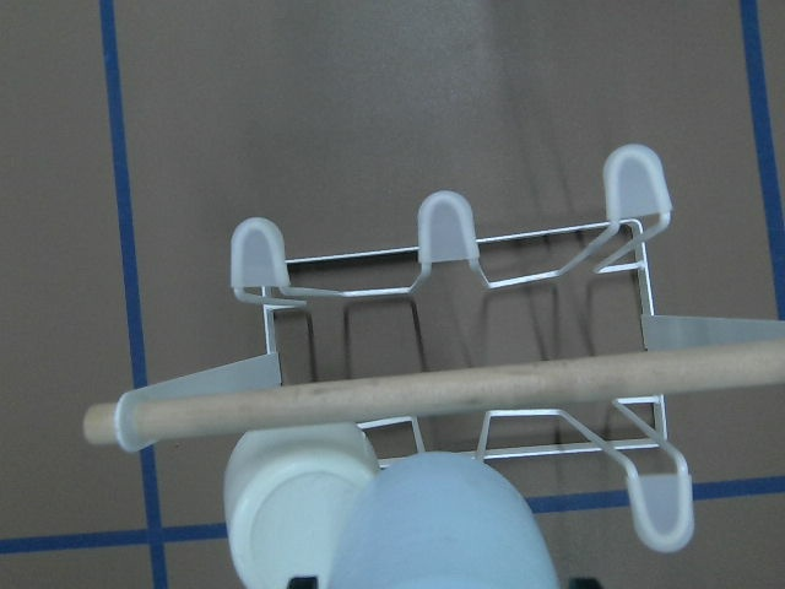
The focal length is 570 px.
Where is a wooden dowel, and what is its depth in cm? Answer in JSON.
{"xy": [555, 383], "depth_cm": 17.2}
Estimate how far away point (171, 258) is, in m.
0.368
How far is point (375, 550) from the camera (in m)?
0.133
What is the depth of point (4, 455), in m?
0.379
